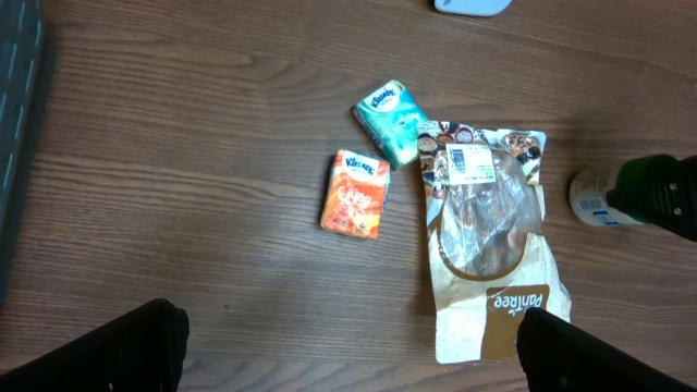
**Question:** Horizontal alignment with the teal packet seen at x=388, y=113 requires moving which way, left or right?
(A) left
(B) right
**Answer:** (B) right

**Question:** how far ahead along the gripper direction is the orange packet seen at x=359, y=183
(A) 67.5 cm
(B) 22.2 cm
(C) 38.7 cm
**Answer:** (B) 22.2 cm

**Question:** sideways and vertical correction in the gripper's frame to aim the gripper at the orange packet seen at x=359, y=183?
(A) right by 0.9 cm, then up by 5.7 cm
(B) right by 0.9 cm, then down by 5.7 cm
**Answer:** (B) right by 0.9 cm, then down by 5.7 cm

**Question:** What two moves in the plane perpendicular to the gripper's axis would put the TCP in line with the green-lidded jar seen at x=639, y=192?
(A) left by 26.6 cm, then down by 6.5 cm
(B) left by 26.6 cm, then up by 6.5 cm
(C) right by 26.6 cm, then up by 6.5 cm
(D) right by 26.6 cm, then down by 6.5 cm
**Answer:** (D) right by 26.6 cm, then down by 6.5 cm

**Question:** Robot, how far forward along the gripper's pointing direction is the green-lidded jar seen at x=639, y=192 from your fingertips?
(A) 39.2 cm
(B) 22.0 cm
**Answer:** (B) 22.0 cm

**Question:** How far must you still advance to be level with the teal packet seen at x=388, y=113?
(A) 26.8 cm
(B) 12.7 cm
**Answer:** (A) 26.8 cm

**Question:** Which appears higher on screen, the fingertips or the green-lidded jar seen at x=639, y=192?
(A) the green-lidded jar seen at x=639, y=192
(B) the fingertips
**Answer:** (A) the green-lidded jar seen at x=639, y=192

